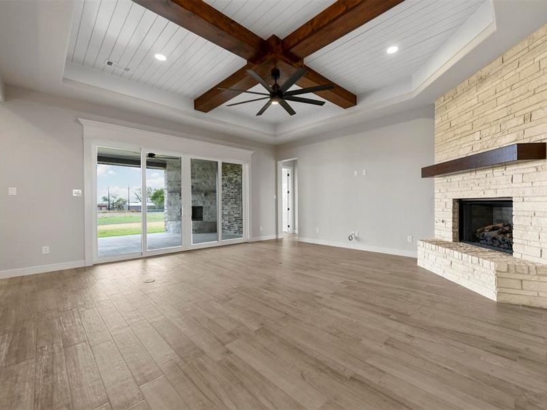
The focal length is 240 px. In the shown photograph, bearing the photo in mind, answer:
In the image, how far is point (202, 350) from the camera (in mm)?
1866

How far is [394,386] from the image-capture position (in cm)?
142

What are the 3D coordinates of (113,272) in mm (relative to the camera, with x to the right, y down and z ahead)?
(-2619, 1112, 4117)

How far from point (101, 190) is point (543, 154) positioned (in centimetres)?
662

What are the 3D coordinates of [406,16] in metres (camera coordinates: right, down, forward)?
(1.57, -2.21, 2.75)

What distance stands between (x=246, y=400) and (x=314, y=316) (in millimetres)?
1107

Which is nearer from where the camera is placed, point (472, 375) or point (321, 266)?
point (472, 375)

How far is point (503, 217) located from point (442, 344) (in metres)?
2.64

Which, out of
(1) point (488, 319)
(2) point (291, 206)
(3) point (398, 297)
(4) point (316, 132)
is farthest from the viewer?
(2) point (291, 206)

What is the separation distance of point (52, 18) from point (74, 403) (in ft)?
11.1

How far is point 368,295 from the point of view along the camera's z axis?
9.22 feet

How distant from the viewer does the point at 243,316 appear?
2.38 meters

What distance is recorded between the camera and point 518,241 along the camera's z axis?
2.70 m

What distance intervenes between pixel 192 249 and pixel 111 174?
230 cm

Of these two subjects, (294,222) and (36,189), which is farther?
(294,222)

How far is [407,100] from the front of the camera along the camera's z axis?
4238 millimetres

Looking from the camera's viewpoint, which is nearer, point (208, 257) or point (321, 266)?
point (321, 266)

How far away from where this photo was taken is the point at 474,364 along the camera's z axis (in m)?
1.58

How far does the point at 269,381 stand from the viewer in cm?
151

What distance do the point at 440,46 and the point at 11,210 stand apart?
6950 mm

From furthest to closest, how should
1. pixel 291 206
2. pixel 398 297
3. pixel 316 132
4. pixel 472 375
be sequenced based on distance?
1. pixel 291 206
2. pixel 316 132
3. pixel 398 297
4. pixel 472 375

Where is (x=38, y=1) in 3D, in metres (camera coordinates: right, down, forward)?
(-2.15, -1.88, 2.33)

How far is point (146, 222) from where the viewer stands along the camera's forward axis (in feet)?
17.3
